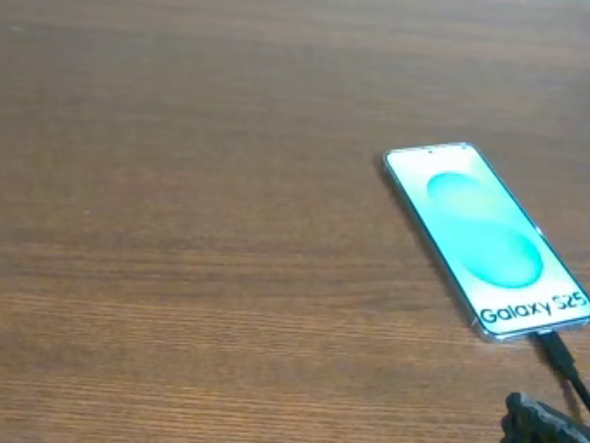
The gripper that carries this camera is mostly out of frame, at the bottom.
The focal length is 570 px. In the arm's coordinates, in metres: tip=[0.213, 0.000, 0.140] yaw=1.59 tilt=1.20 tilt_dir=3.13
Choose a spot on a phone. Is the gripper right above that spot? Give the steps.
Phone: pixel (490, 237)
Where the gripper would land: below the picture
Error right in the picture ≈ 0.160 m
Error up in the picture ≈ 0.188 m
Picture right, in the arm's axes = (cos(yaw), sin(yaw)) = (cos(1.59), sin(1.59)) = (-0.019, 1.000)
Picture up, in the arm's axes = (-sin(yaw), cos(yaw)) = (-1.000, -0.019)
Move = error right * picture right + error up * picture up = 0.160 * (-0.019, 1.000) + 0.188 * (-1.000, -0.019) = (-0.191, 0.156) m
Goal = tip + move = (0.213, 0.000) + (-0.191, 0.156) = (0.022, 0.156) m
Length of the move = sqrt((-0.191)^2 + 0.156^2) = 0.247 m
Lined up (within 0.02 m)? 0.247 >= 0.02, so no
